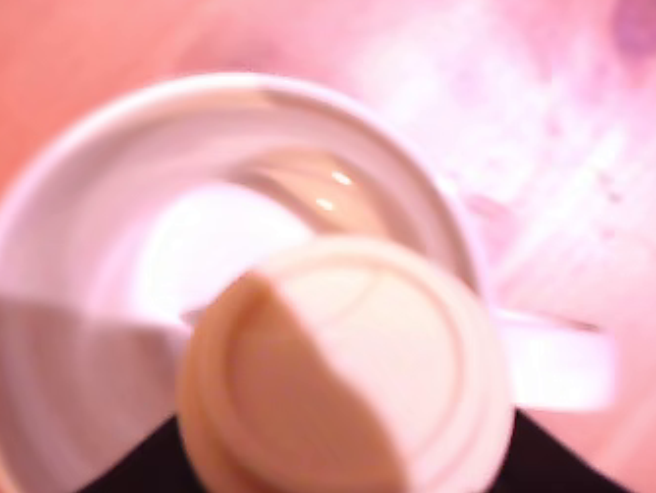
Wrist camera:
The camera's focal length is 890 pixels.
the pale cream coffee capsule at (344, 389) z distance from camera ... 8.4 centimetres
the spot at pixel (327, 79) camera range ... 21.4 centimetres
the spot at pixel (582, 488) camera depth ... 9.4 centimetres
depth at the spot at pixel (248, 24) ... 21.3 centimetres
